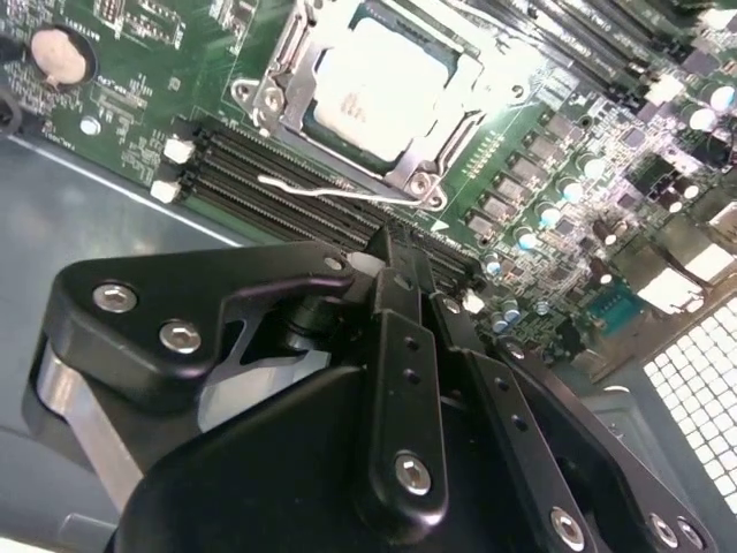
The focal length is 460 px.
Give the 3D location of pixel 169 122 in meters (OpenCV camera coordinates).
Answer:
(-0.083, -0.064, 0.191)

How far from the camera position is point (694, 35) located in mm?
161

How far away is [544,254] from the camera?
220 millimetres

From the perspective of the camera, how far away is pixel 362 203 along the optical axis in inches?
8.17

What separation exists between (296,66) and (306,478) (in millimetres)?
153

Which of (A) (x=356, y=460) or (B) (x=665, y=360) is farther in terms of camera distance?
(B) (x=665, y=360)

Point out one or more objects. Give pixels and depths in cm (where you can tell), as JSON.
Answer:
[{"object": "wire lever", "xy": [334, 191]}, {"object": "cpu", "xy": [380, 92], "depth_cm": 17.4}]

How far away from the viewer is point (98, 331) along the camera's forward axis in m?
0.064

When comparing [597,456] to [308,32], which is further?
[308,32]

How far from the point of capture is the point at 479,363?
0.317 feet

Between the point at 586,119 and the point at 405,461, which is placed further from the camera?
the point at 586,119

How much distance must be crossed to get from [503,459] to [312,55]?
0.497ft

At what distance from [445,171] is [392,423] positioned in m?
0.145

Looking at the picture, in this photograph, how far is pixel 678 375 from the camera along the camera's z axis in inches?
7.54

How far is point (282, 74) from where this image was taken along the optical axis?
174mm

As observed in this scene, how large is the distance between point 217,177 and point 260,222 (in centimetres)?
2.8

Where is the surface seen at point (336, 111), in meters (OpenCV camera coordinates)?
(-0.011, -0.064, 0.178)

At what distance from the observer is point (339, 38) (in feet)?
0.540
